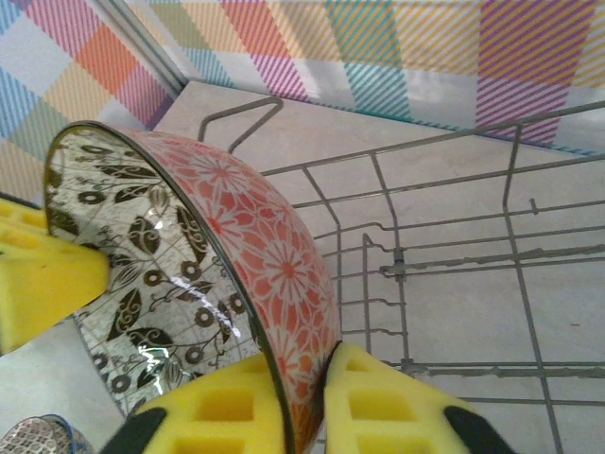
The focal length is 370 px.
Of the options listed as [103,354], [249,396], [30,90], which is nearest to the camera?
[249,396]

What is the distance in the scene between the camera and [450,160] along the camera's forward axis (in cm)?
45.8

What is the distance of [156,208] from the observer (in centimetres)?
13.8

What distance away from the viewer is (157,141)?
0.270 ft

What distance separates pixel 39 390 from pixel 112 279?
0.555 metres

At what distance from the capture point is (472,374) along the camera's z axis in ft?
1.147

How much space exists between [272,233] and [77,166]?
8.5 cm

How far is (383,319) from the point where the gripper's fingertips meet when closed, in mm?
330

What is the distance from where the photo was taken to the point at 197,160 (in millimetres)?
82

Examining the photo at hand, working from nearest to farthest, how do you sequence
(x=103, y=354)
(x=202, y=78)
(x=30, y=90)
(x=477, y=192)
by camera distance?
(x=103, y=354)
(x=477, y=192)
(x=30, y=90)
(x=202, y=78)

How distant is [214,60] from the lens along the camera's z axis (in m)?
0.654

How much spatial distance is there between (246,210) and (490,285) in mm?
371

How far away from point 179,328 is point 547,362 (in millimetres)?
339

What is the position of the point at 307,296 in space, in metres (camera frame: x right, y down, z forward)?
(0.002, 0.015, 0.082)

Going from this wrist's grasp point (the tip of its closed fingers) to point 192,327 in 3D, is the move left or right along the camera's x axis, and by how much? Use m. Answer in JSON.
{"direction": "left", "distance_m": 0.044}

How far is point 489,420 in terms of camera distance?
331mm

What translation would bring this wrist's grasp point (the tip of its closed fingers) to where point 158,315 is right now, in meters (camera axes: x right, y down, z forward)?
(-0.058, 0.000, 0.057)

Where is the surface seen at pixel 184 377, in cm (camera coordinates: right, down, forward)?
(-4.4, 5.8, 14.4)

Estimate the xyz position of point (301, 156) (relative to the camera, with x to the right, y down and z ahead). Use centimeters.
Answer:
(0.5, -10.7, 55.3)

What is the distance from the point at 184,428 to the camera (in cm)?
5.8

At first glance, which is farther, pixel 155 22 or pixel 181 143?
pixel 155 22

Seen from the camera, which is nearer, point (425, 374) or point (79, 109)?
point (425, 374)

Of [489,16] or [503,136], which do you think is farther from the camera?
[503,136]

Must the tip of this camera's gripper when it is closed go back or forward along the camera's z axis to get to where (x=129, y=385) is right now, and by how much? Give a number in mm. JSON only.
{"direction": "forward", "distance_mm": 48}

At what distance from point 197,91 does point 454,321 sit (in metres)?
0.623

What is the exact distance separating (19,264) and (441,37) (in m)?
0.416

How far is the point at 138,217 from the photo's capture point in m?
0.141
